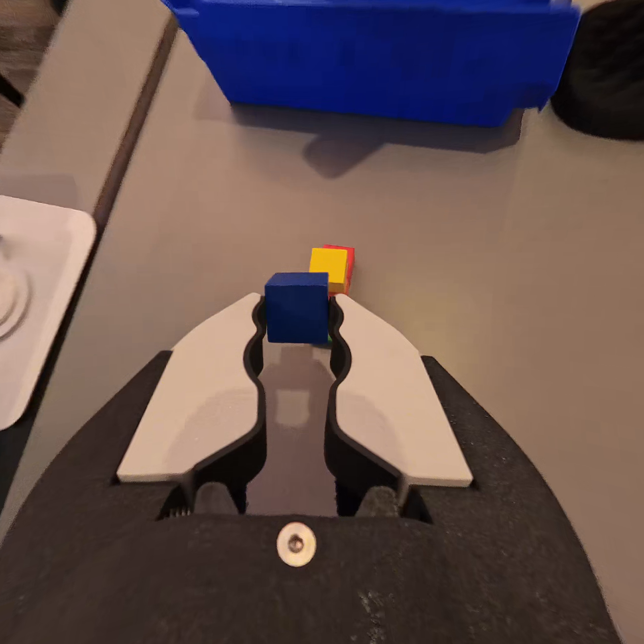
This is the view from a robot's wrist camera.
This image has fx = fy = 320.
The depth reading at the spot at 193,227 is 30.4 centimeters.
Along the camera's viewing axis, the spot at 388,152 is 29.7 centimeters out.
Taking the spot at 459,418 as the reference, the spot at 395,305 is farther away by 19.1 centimeters.
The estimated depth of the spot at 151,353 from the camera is 28.3 centimeters.
